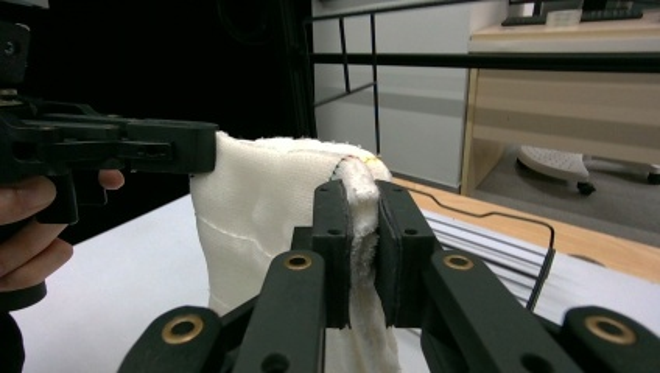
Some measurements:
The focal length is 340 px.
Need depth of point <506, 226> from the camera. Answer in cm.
approx. 45.9 cm
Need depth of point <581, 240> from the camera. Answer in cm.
approx. 42.1 cm
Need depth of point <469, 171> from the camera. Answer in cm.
approx. 156.0 cm
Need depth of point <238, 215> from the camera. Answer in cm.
approx. 17.6 cm
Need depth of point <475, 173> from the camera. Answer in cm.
approx. 164.0 cm
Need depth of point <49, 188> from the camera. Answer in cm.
approx. 15.8 cm
